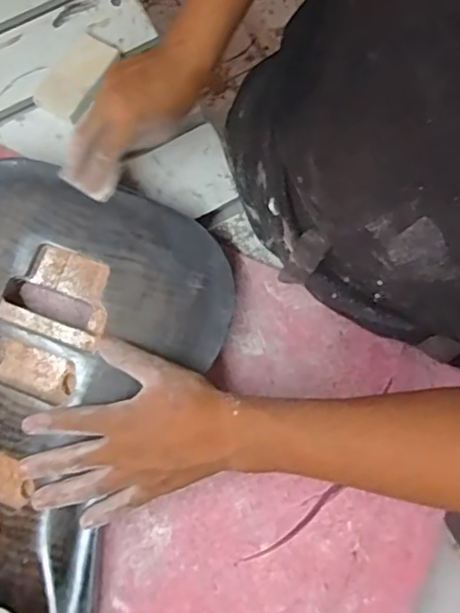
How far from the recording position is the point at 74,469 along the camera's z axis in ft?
1.63

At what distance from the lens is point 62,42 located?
1.934 feet

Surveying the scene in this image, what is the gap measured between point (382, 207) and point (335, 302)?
0.513 ft

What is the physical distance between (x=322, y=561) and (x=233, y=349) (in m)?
0.18

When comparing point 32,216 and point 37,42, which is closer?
point 32,216

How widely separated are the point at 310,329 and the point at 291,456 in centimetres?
14.7

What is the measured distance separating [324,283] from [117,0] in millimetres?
398

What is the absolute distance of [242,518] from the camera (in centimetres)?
55.2

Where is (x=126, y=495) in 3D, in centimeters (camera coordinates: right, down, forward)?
(-8.5, 14.5, 50.8)

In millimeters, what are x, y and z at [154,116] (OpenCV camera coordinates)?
(-68, -170, 490)

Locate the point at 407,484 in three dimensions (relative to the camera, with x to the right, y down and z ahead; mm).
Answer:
(109, 105, 402)

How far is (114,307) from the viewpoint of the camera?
52.3cm

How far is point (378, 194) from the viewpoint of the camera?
0.37 m

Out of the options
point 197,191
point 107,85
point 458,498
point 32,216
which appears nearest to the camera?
point 458,498

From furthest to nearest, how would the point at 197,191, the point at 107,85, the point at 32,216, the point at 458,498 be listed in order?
the point at 197,191 > the point at 32,216 > the point at 107,85 > the point at 458,498

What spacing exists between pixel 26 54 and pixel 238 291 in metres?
0.35

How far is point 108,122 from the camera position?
1.594 ft

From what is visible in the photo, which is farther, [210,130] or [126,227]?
[210,130]

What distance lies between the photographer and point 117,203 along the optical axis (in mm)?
536

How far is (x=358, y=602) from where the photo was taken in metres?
0.54

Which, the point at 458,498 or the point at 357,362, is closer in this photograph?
the point at 458,498

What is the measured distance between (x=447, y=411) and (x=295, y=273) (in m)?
0.17

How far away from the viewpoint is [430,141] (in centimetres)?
30.8
